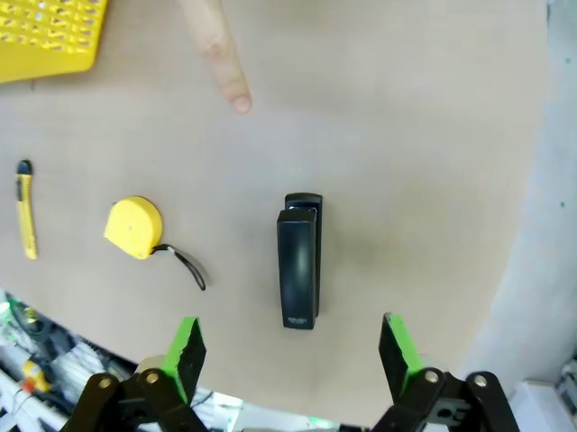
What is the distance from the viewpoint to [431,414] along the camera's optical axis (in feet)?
0.288

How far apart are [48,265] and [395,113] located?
1.569ft

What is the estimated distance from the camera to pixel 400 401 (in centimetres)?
8.3

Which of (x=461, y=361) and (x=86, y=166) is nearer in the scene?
(x=461, y=361)

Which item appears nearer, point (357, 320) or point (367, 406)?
point (357, 320)

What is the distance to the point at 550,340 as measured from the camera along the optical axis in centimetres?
102.3

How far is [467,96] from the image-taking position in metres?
0.240

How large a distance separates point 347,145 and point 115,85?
0.813 ft

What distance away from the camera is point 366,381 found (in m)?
0.327

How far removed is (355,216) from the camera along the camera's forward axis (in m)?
0.285

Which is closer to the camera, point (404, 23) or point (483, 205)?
point (404, 23)

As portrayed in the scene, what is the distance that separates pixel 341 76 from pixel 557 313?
1.392 meters

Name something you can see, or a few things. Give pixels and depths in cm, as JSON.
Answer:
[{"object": "black stapler", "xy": [299, 261], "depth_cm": 24.9}, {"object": "squat yellow tape measure", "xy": [134, 229], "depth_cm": 30.5}]

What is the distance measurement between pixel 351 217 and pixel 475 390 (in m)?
0.211

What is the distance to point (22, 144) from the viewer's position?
339 millimetres

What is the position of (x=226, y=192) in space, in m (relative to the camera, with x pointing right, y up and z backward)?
(-0.057, 0.029, -0.301)

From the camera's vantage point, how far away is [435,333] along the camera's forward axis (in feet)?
0.980

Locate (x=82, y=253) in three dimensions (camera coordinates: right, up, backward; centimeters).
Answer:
(-26.1, -3.8, -35.8)
